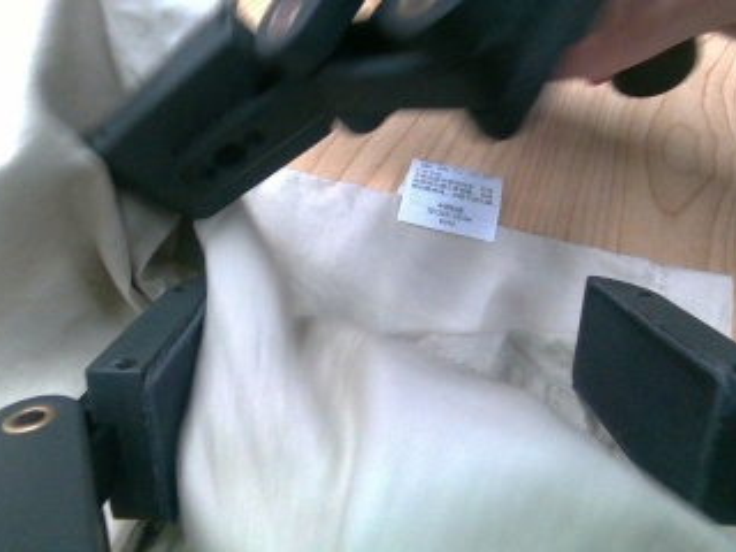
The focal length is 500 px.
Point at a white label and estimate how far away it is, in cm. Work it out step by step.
Location: (449, 196)
Edges: (401, 188), (500, 211)
Apparent size = sqrt((500 - 401)**2 + (211 - 188)**2) = 102 px
Real size ~ 3.0 cm
Distance = focal length * real size / apparent size = 500 * 3.0 / 102 = 14.7 cm
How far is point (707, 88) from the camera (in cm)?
18.4
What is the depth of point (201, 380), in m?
0.077
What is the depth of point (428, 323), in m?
0.124
